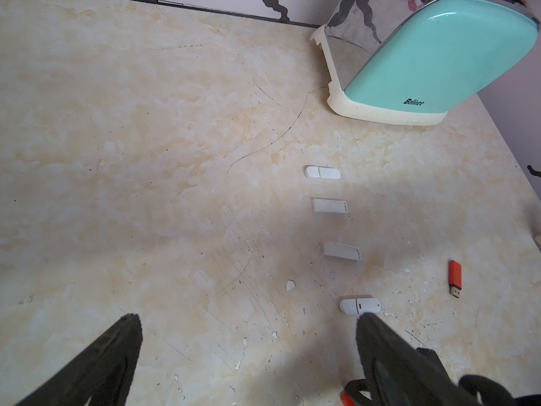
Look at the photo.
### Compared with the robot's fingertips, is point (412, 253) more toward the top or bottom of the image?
Top

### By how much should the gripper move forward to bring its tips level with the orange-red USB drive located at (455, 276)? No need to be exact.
Around 8 inches

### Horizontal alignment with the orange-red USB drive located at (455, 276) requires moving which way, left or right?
Right

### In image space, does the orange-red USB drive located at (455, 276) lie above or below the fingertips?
Above

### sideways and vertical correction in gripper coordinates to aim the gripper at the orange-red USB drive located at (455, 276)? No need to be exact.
Right: 13 inches and down: 7 inches

